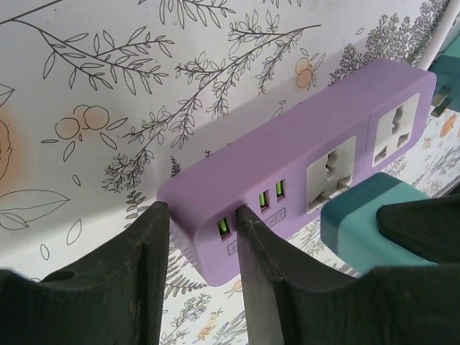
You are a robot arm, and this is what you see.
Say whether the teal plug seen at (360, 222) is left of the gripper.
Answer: No.
